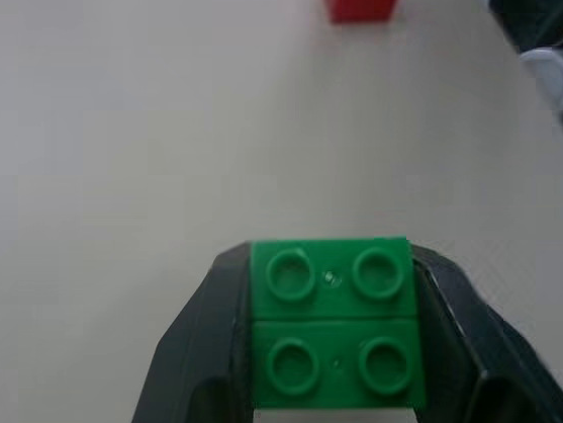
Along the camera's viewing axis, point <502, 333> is 6cm out.
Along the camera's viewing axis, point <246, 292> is 7cm out.
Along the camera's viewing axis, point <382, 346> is 7cm out.
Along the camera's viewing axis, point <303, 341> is 7cm out.
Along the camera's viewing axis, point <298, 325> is 8cm out.
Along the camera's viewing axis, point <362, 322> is 7cm out.
